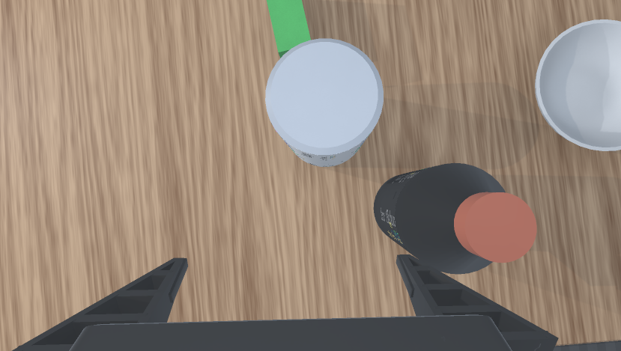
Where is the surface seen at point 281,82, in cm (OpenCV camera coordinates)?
(-1.8, -5.7, 21.5)

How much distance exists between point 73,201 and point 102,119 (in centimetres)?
8.3

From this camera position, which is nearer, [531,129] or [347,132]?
[347,132]

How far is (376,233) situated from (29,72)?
36.8 centimetres

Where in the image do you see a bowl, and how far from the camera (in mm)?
(588, 84), 309 mm

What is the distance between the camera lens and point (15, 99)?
0.339 m

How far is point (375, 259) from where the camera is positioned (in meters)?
0.315

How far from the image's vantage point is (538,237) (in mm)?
309

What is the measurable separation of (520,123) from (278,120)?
0.233 m

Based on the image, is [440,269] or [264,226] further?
[264,226]

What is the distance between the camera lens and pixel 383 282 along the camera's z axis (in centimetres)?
31.4

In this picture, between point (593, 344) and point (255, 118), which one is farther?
point (593, 344)

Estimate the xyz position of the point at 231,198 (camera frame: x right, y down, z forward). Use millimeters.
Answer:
(-73, 22, 324)

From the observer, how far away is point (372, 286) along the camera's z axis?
0.314 m

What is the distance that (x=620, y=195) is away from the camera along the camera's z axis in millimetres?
307

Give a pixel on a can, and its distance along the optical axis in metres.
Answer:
(324,100), 0.213 metres

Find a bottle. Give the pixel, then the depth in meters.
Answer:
[446,216], 0.171 meters

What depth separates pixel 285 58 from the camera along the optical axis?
0.216 m

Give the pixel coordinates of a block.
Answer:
(288,22)

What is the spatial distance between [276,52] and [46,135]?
0.235 metres

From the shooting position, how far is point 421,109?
1.047 feet
